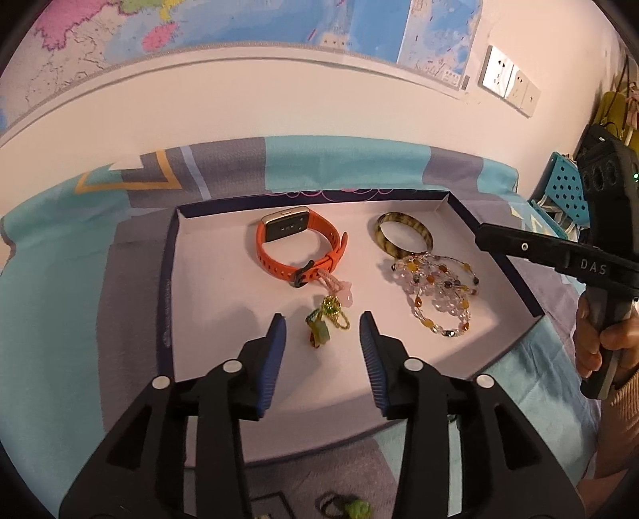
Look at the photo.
For this image, determine the depth of the surface at [310, 336].
=> 5.9 inches
camera to the surface at [439, 119] distance pls
=> 12.2 inches
Please identify which of the surface at [179, 349] and the surface at [438, 226] is nearest the camera.
=> The surface at [179, 349]
delta depth the surface at [319, 82] vs the surface at [328, 308]?
=> 2.5 inches
Measure the straight-line distance from the surface at [439, 119] to the surface at [310, 336].
=> 14.5 inches
the camera and the surface at [332, 64] more than 3.5 inches apart? Answer yes or no.
=> Yes
Compute the norm of the vector from the surface at [179, 349] to the surface at [328, 308].
=> 4.1 inches
